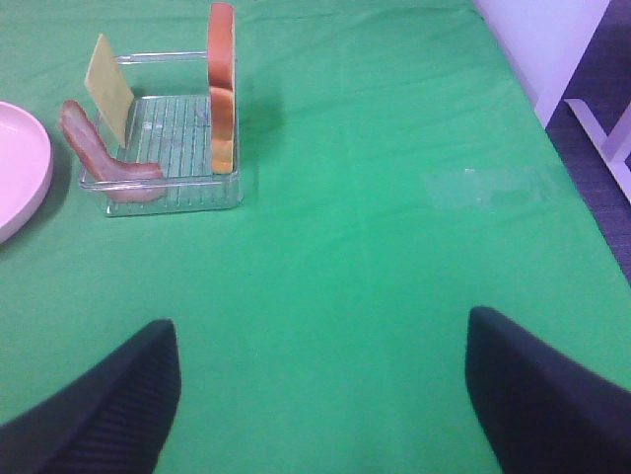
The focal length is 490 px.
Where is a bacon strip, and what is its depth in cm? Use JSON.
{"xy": [218, 155], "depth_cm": 46.2}
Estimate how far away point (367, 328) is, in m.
0.382
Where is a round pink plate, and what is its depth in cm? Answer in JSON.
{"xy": [25, 143], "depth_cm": 48.6}
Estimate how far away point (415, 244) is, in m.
0.434
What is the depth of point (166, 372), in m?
0.109
